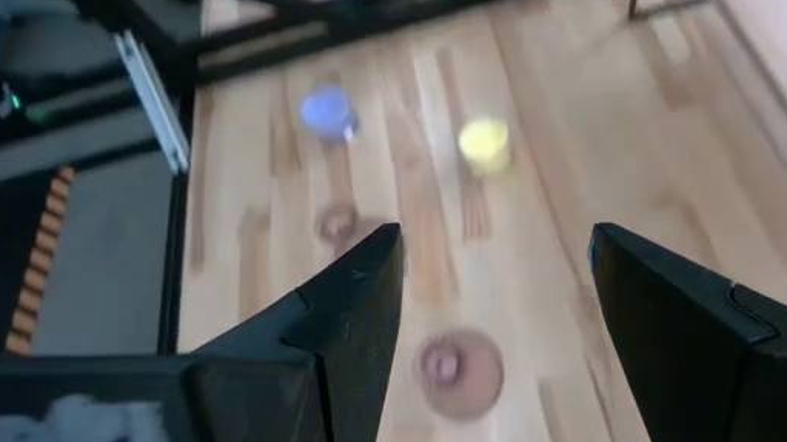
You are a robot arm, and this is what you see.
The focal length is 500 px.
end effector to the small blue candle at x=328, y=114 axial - 40.6 cm
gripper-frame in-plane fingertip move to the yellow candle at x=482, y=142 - Right 0.9 cm and down 8.9 cm
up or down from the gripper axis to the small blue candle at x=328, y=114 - Down
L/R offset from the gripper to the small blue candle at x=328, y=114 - Left 14.7 cm
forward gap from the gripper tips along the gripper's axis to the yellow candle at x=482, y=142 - 35.0 cm
